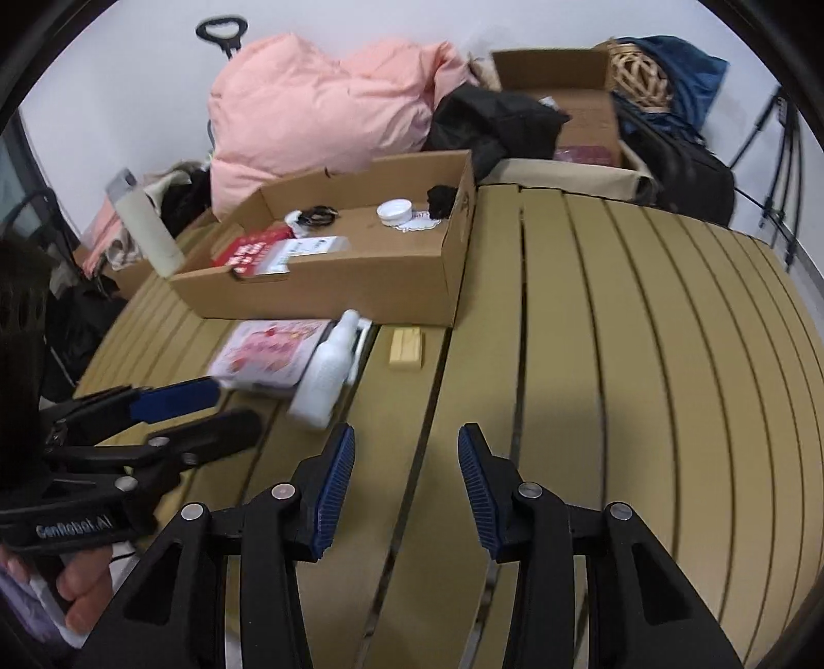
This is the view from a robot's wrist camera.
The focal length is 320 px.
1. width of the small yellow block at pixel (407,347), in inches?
About 0.9 inches
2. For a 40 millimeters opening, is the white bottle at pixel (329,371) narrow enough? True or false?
True
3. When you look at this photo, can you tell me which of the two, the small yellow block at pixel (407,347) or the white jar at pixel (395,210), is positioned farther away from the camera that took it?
The white jar
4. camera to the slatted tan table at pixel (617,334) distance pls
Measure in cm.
About 20.5 centimeters
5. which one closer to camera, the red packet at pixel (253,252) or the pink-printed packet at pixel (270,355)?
The pink-printed packet
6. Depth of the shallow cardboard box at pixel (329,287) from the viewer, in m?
About 0.230 meters
